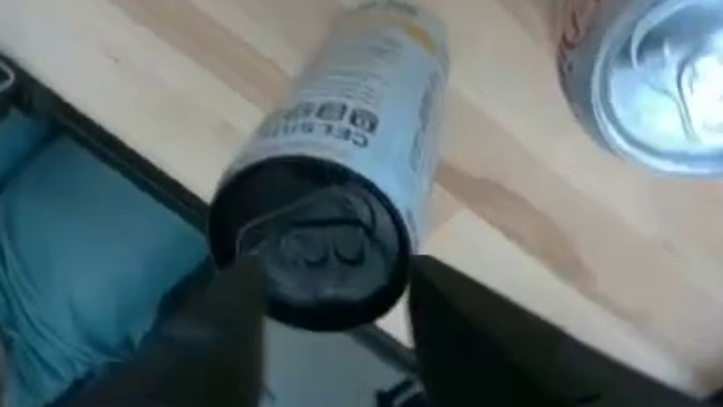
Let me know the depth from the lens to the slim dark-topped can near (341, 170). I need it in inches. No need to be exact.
6 inches
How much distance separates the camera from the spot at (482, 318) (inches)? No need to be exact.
3 inches
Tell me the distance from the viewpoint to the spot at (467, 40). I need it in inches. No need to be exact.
11 inches
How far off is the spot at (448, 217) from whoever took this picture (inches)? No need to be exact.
13 inches
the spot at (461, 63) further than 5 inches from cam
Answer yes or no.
Yes
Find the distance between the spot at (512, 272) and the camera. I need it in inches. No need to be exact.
13 inches
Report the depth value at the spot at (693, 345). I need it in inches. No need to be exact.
13 inches
